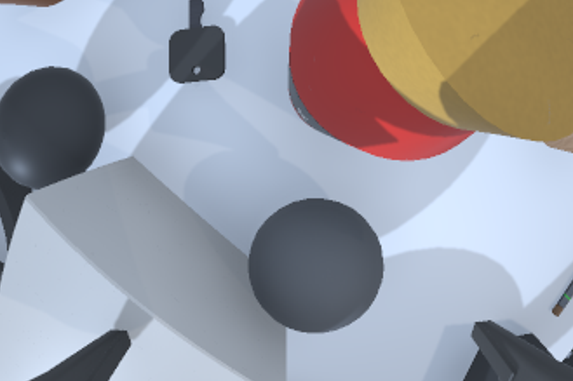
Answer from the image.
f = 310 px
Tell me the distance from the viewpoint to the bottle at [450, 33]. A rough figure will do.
20 mm
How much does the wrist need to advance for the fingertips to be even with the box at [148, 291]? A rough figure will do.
8 mm
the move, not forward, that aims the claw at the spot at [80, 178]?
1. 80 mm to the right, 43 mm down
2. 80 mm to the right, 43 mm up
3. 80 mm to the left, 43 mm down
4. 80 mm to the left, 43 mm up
4
